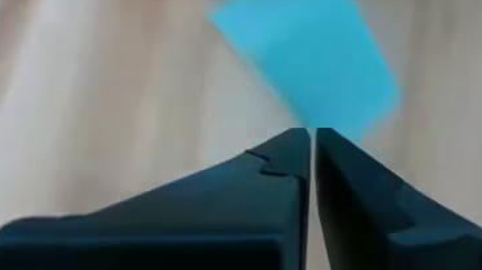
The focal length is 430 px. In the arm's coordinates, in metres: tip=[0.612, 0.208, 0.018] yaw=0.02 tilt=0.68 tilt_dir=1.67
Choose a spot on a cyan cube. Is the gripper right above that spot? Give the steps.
Cyan cube: pixel (306, 58)
Where the gripper would land: (310, 153)
Gap right in the image ≈ 0.000 m
Gap up in the image ≈ 0.027 m
Image right, in the arm's axes = (cos(yaw), sin(yaw)) = (cos(0.02), sin(0.02)) = (1.000, 0.020)
Image up, in the arm's axes = (-sin(yaw), cos(yaw)) = (-0.020, 1.000)
Move = gap right × image right + gap up × image up = 0.000 × (1.000, 0.020) + 0.027 × (-0.020, 1.000) = (-0.001, 0.027) m
New position = tip + move = (0.612, 0.208) + (-0.001, 0.027) = (0.611, 0.235) m
Length of the move = √((-0.001)² + 0.027²) = 0.027 m
Lined up (within 0.02 m)? 0.027 ≥ 0.02, so no
